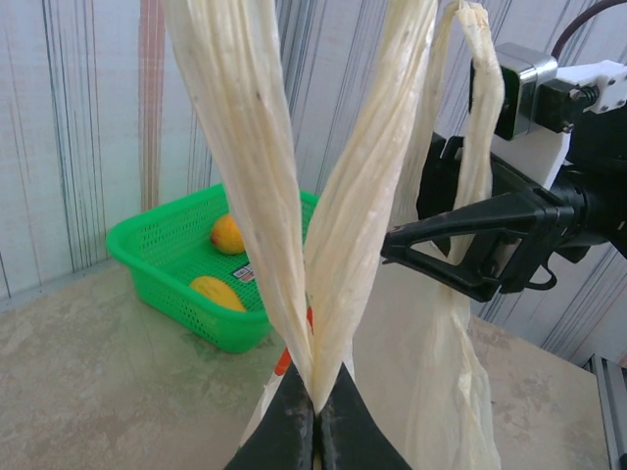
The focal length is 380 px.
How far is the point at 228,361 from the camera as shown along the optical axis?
1.563 feet

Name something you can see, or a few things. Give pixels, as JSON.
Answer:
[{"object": "green basket", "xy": [158, 258]}]

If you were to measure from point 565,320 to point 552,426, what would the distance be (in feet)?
0.77

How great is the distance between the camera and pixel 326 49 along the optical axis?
73.3 cm

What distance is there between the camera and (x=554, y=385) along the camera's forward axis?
566 millimetres

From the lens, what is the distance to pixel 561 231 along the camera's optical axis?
0.21m

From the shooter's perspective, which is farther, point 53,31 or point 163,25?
point 163,25

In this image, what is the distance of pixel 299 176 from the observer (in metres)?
0.85

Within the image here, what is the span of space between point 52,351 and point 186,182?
0.37 m

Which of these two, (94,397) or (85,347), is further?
(85,347)

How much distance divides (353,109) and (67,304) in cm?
58.1

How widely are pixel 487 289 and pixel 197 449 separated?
0.32 metres

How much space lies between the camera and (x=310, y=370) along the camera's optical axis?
0.256ft

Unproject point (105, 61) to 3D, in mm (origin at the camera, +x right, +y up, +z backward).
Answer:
(-268, 225, -496)

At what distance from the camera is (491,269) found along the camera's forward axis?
0.23m

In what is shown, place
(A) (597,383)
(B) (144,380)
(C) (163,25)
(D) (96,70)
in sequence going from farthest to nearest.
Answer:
1. (A) (597,383)
2. (C) (163,25)
3. (D) (96,70)
4. (B) (144,380)

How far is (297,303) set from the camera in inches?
3.18

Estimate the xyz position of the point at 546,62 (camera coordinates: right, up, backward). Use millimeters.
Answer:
(120, 87, -192)
